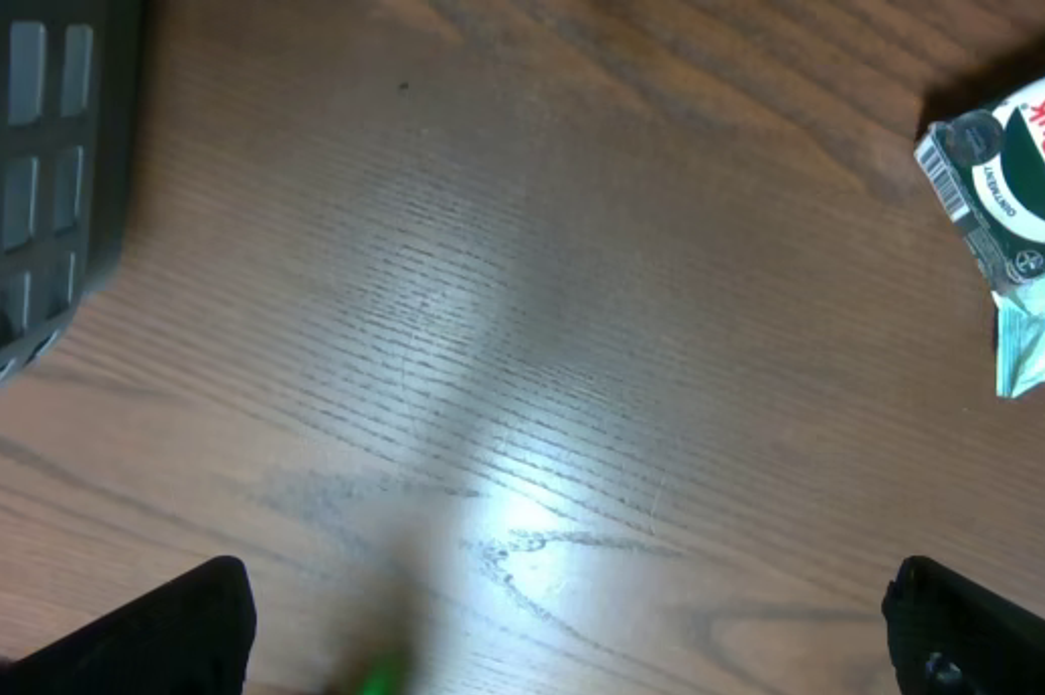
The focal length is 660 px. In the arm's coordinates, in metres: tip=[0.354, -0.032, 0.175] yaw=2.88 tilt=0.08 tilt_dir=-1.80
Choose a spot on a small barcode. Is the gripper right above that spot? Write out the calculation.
Small barcode: at (936, 170)
Where the gripper would land: (562, 282)
Offset right in the image ≈ 0.131 m
Offset up in the image ≈ 0.048 m
Image right, in the arm's axes = (cos(yaw), sin(yaw)) = (cos(2.88), sin(2.88)) = (-0.966, 0.259)
Image up, in the arm's axes = (-sin(yaw), cos(yaw)) = (-0.259, -0.966)
Move = offset right × image right + offset up × image up = 0.131 × (-0.966, 0.259) + 0.048 × (-0.259, -0.966) = (-0.139, -0.012) m
Target = tip + move = (0.354, -0.032) + (-0.139, -0.012) = (0.215, -0.044) m
Distance to move = √((-0.139)² + (-0.012)²) = 0.140 m
Lined up (within 0.02 m)? 0.140 ≥ 0.02, so no
